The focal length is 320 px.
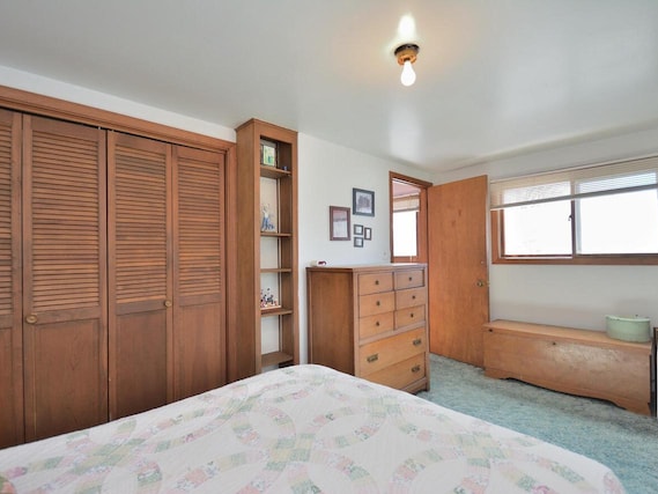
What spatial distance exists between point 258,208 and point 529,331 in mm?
2720

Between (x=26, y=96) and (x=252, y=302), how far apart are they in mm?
1741

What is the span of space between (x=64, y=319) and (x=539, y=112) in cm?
342

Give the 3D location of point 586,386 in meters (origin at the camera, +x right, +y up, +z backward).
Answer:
(2.19, -1.19, -2.68)

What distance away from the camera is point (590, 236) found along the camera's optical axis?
304 centimetres

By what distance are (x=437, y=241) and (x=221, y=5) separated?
130 inches

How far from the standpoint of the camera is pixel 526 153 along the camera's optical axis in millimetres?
3306

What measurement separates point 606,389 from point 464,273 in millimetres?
1544

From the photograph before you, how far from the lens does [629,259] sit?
2.79m

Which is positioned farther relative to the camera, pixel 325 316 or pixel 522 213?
pixel 522 213

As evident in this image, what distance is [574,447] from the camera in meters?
2.05

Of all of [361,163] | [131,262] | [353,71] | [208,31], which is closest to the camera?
[208,31]

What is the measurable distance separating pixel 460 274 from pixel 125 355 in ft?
10.8

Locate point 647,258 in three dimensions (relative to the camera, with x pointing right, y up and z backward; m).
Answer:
(2.75, -0.10, -2.72)

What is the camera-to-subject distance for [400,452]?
0.99 metres

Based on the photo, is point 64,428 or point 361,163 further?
point 361,163

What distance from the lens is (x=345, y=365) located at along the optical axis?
2424mm

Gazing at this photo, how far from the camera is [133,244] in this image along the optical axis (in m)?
2.10

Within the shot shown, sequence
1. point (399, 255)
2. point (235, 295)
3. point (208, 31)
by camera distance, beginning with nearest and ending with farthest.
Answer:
point (208, 31) → point (235, 295) → point (399, 255)

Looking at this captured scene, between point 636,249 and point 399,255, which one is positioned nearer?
point 636,249

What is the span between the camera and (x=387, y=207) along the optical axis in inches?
139

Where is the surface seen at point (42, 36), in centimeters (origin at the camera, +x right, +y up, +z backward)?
(-131, 96, -148)

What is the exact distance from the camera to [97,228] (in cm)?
197
